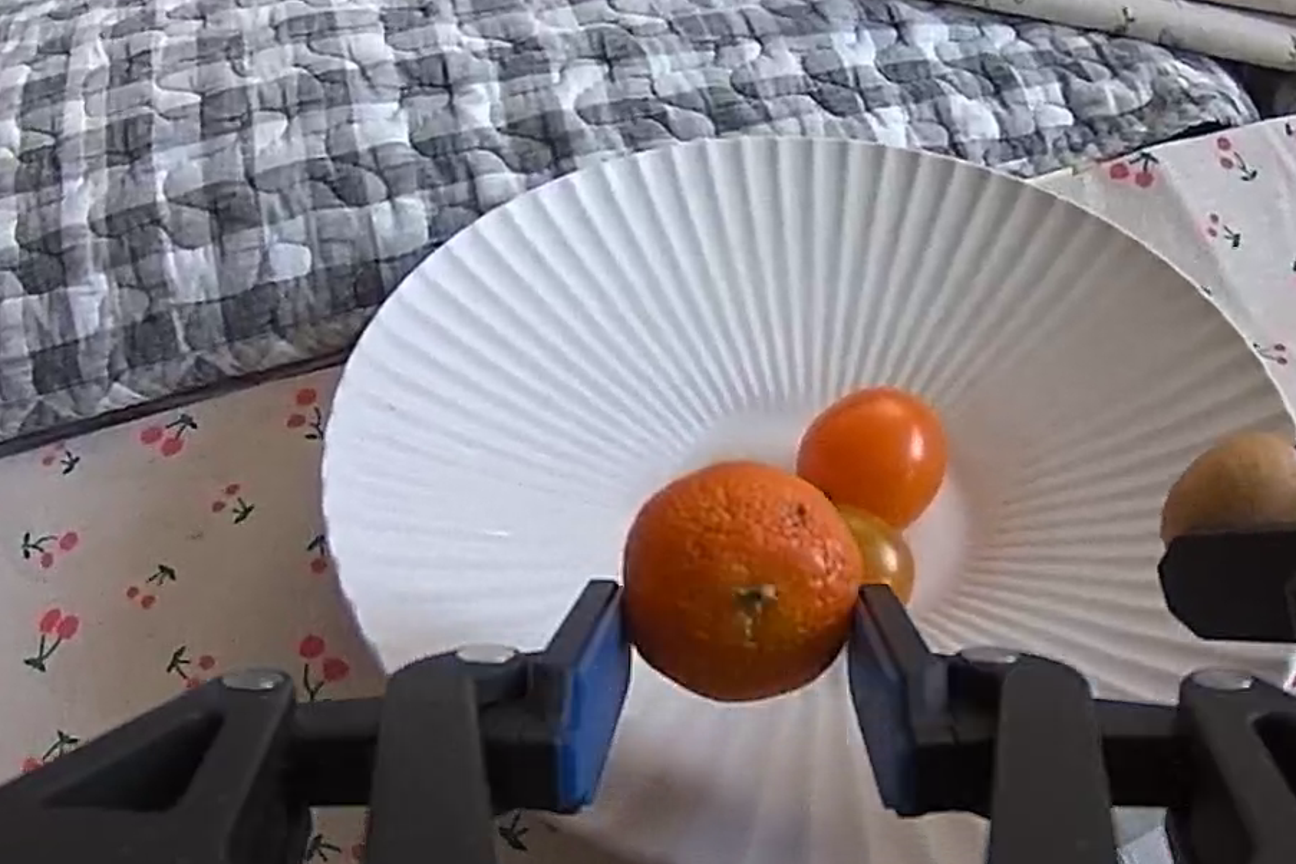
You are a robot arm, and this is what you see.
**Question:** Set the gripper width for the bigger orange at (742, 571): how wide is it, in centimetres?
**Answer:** 3.3

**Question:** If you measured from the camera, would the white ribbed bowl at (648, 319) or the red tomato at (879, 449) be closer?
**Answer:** red tomato

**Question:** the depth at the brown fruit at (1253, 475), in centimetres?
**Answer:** 15.9

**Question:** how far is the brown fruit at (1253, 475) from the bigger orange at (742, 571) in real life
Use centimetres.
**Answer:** 8.5

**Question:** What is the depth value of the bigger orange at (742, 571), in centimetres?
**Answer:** 14.3

